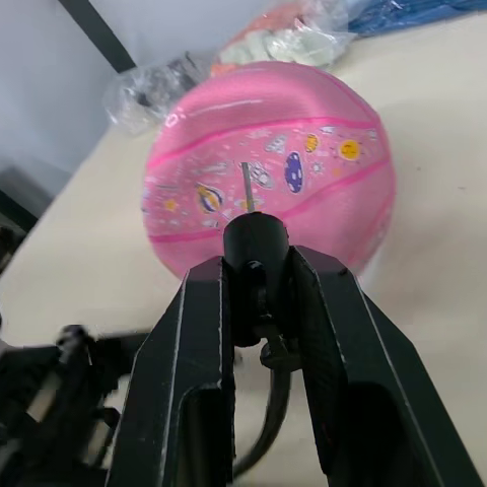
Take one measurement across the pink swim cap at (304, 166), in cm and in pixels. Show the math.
True size: about 15.3 cm
Endpoints: (146, 171), (390, 164)
Apparent size = sqrt((390 - 146)^2 + (171 - 164)^2) = 244 px
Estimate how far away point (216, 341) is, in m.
0.064
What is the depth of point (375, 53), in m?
0.460
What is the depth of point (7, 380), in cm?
15.7
